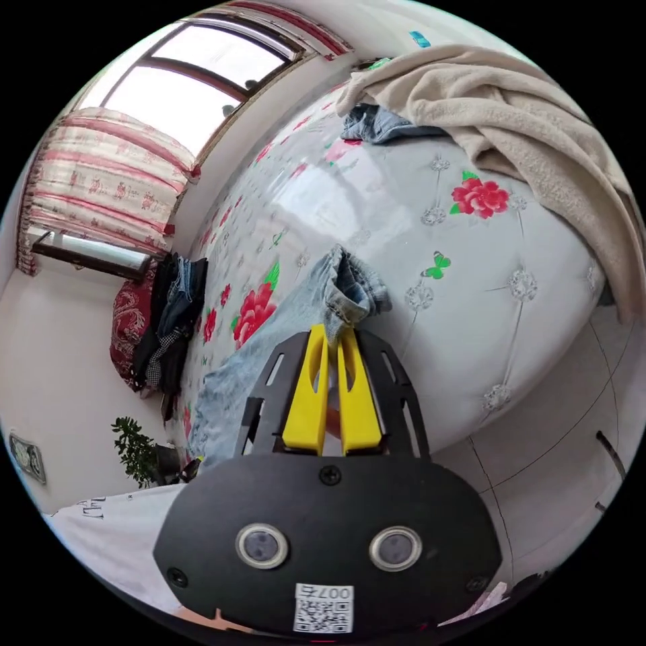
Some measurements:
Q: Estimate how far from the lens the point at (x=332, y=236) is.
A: ~28.3 centimeters
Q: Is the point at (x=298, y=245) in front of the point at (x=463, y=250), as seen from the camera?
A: no
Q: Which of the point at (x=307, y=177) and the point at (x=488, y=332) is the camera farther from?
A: the point at (x=307, y=177)
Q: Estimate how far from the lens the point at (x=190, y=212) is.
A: ~114.7 centimeters
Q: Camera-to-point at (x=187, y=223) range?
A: ~119.5 centimeters
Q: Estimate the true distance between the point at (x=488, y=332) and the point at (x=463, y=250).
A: ~8.8 centimeters
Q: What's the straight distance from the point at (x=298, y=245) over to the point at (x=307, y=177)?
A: ~23.5 centimeters
